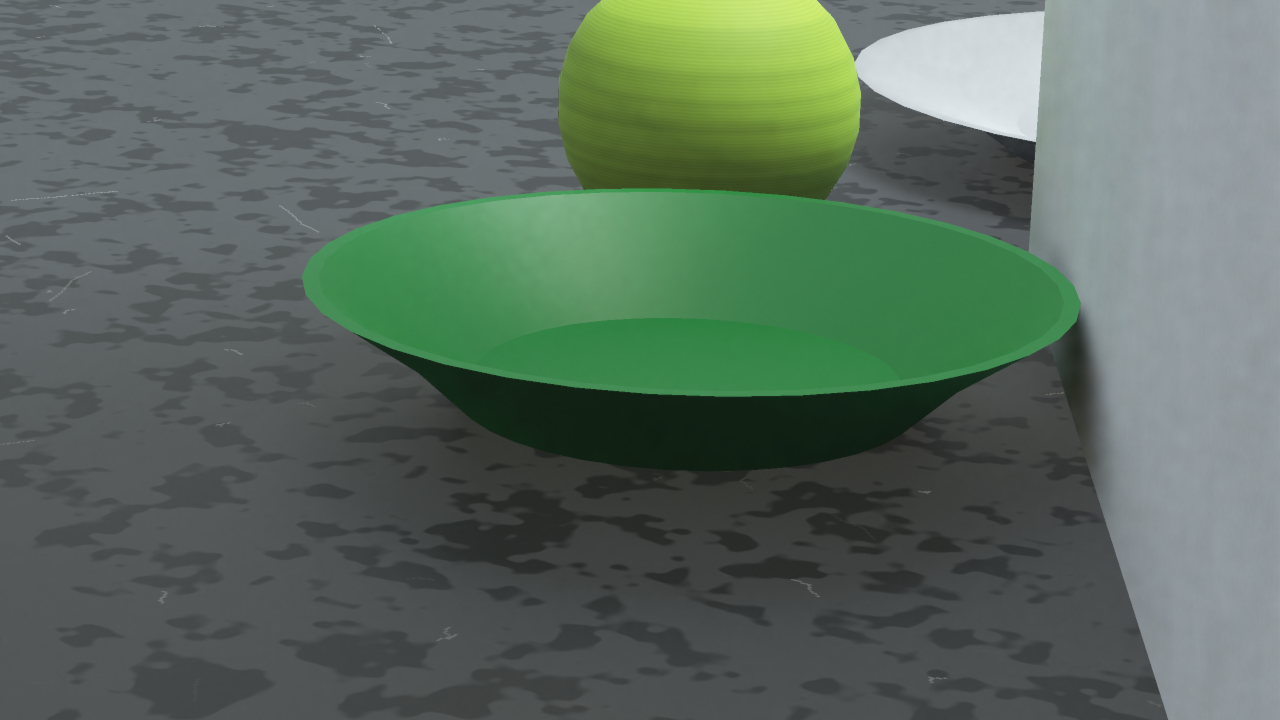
1. In terms of distance to the camera, which is greater: pixel x=829, y=274 or pixel x=90, y=99? Format: JSON
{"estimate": "pixel x=90, y=99"}
2. Checking: how far is the plate @ x=690, y=319 from my camera right now, in m? Format: JSON
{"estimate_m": 0.648}
3. Pixel x=1268, y=619 is how far from the camera, in m? Format: JSON
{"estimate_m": 0.393}
